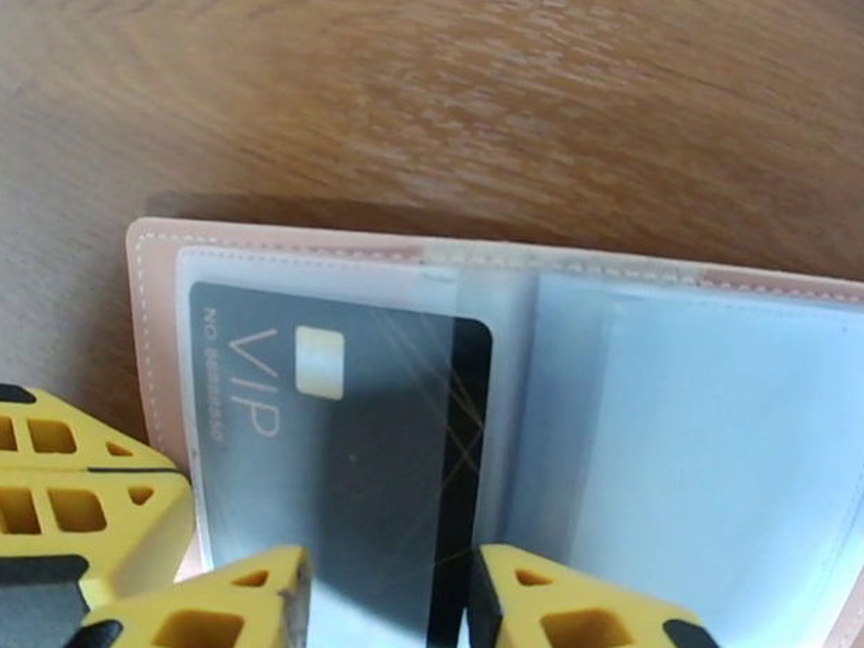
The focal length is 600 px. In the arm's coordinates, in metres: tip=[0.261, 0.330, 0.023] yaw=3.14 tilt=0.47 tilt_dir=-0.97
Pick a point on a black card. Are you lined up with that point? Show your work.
Black card: pixel (377, 425)
Going straight down, the gripper lands at: (427, 546)
Error right in the picture ~ -0.008 m
Error up in the picture ~ 0.022 m
Picture right, in the arm's axes = (cos(yaw), sin(yaw)) = (cos(3.14), sin(3.14)) = (-1.000, 0.002)
Picture up, in the arm's axes = (-sin(yaw), cos(yaw)) = (-0.002, -1.000)
Move = error right * picture right + error up * picture up = -0.008 * (-1.000, 0.002) + 0.022 * (-0.002, -1.000) = (0.008, -0.022) m
New position = tip + move = (0.261, 0.330) + (0.008, -0.022) = (0.269, 0.308) m
Length of the move = sqrt(0.008**2 + (-0.022)**2) = 0.023 m
Lined up (within 0.02 m)? 0.023 >= 0.02, so no
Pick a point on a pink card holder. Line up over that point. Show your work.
Pink card holder: pixel (153, 326)
Going straight down, the gripper lands at: (427, 546)
Error right in the picture ~ -0.058 m
Error up in the picture ~ 0.034 m
Picture right, in the arm's axes = (cos(yaw), sin(yaw)) = (cos(3.14), sin(3.14)) = (-1.000, 0.002)
Picture up, in the arm's axes = (-sin(yaw), cos(yaw)) = (-0.002, -1.000)
Move = error right * picture right + error up * picture up = -0.058 * (-1.000, 0.002) + 0.034 * (-0.002, -1.000) = (0.058, -0.034) m
New position = tip + move = (0.261, 0.330) + (0.058, -0.034) = (0.319, 0.296) m
Length of the move = sqrt(0.058**2 + (-0.034)**2) = 0.067 m
Lined up already (within 0.02 m)? 0.067 >= 0.02, so no
